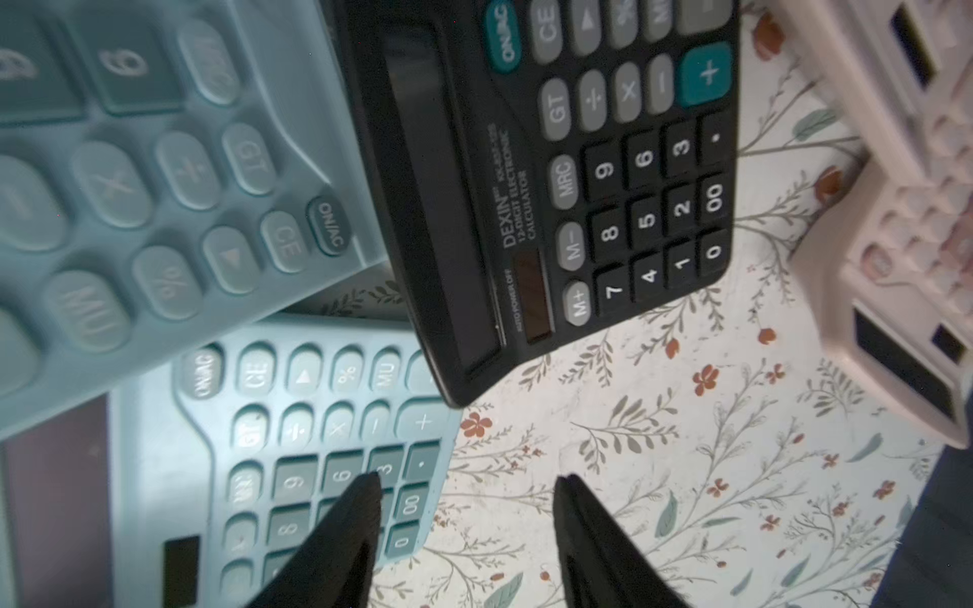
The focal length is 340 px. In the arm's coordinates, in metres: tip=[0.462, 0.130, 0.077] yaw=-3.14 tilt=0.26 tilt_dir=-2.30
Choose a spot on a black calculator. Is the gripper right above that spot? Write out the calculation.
Black calculator: at (545, 119)
Where the gripper would land: (447, 367)
Gap right in the picture ≈ 0.028 m
Gap up in the picture ≈ 0.097 m
Picture right, in the arm's axes = (cos(yaw), sin(yaw)) = (cos(-3.14), sin(-3.14)) = (-1.000, -0.002)
Picture up, in the arm's axes = (-sin(yaw), cos(yaw)) = (0.002, -1.000)
Move = gap right × picture right + gap up × picture up = 0.028 × (-1.000, -0.002) + 0.097 × (0.002, -1.000) = (-0.028, -0.097) m
Goal = tip + move = (0.462, 0.130) + (-0.028, -0.097) = (0.434, 0.033) m
Distance to move = √((-0.028)² + (-0.097)²) = 0.101 m
Lined up (within 0.02 m)? 0.101 ≥ 0.02, so no
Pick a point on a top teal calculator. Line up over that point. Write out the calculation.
Top teal calculator: at (187, 210)
Where the gripper would land: (447, 367)
Gap right in the picture ≈ -0.070 m
Gap up in the picture ≈ 0.071 m
Picture right, in the arm's axes = (cos(yaw), sin(yaw)) = (cos(-3.14), sin(-3.14)) = (-1.000, -0.002)
Picture up, in the arm's axes = (-sin(yaw), cos(yaw)) = (0.002, -1.000)
Move = gap right × picture right + gap up × picture up = -0.070 × (-1.000, -0.002) + 0.071 × (0.002, -1.000) = (0.070, -0.071) m
Goal = tip + move = (0.462, 0.130) + (0.070, -0.071) = (0.532, 0.059) m
Distance to move = √(0.070² + (-0.071)²) = 0.100 m
Already lined up (within 0.02 m)? 0.100 ≥ 0.02, so no
